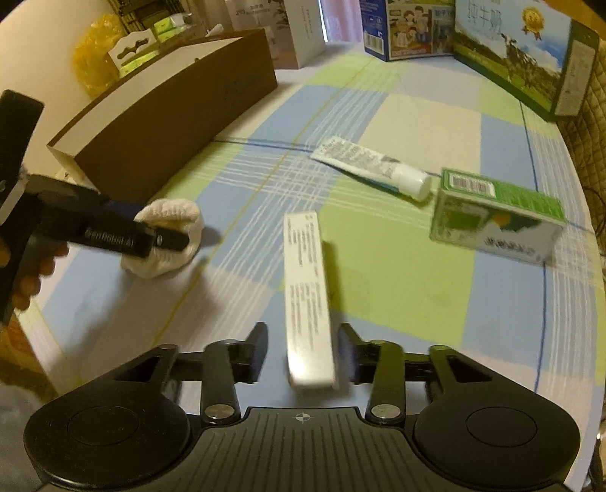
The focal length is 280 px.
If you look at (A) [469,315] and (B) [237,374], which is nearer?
(B) [237,374]

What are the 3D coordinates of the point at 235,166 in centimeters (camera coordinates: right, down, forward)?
(-8.2, -11.5, 32.4)

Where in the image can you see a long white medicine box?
(309, 295)

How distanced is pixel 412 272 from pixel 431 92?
0.326 meters

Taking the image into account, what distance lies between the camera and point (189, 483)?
1.37 inches

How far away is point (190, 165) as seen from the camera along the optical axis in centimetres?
34.6

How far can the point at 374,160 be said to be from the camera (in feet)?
0.883

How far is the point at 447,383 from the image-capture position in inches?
2.53

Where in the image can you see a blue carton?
(405,27)

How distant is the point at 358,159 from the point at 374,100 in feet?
0.513

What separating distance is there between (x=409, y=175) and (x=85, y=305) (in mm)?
364

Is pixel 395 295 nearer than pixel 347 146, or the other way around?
pixel 395 295

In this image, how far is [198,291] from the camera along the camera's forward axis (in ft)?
0.775

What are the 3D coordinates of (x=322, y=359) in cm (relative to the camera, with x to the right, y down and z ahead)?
(0.9, 4.5, 12.5)

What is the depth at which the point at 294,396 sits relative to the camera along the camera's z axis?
0.579 ft

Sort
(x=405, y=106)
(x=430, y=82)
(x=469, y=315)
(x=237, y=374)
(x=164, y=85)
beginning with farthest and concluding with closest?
(x=430, y=82)
(x=405, y=106)
(x=164, y=85)
(x=469, y=315)
(x=237, y=374)

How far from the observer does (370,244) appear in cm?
23.3

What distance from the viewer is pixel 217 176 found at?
1.051 feet

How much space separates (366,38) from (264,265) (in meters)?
0.530
